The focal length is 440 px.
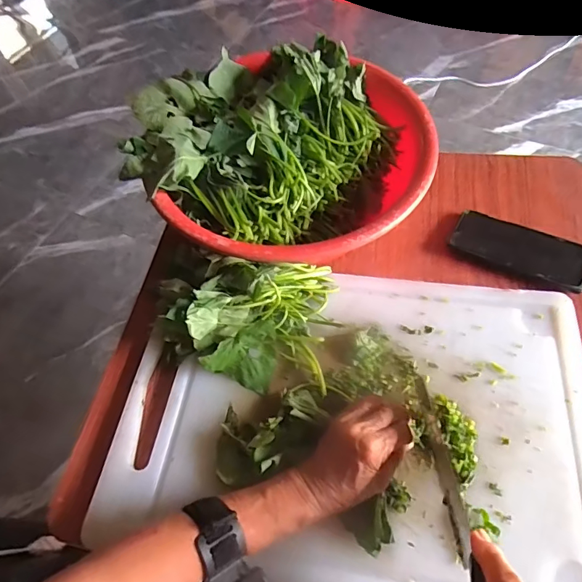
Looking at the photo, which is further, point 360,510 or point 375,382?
point 375,382

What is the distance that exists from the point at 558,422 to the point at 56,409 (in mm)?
964

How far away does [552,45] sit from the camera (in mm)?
1532

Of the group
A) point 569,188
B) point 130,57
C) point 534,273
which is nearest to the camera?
point 534,273

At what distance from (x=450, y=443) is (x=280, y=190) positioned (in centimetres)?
32.4

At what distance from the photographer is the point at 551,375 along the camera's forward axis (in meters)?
0.471

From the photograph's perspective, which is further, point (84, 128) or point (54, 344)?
point (84, 128)

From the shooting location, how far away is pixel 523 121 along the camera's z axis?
1369 mm

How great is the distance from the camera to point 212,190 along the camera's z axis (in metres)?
0.517

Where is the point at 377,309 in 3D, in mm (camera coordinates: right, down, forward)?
(103, 22, 522)

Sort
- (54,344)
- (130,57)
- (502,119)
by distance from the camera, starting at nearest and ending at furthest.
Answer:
(54,344), (502,119), (130,57)

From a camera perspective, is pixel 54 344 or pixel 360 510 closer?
pixel 360 510

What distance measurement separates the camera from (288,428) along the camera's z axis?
43.4 cm

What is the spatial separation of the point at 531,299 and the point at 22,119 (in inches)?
61.62

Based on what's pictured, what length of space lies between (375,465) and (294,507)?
0.079 meters

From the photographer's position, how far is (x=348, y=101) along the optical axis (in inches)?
22.00

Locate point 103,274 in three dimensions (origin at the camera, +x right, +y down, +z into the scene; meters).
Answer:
(-0.503, -0.045, 1.173)

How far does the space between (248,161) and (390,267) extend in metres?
0.225

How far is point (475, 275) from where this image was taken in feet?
1.807

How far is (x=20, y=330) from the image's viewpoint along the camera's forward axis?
3.432 ft

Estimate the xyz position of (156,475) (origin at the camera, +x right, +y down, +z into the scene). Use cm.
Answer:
(-13.7, 18.7, 44.4)

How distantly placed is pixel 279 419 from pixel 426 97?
1331mm

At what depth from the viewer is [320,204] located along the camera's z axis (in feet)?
1.772
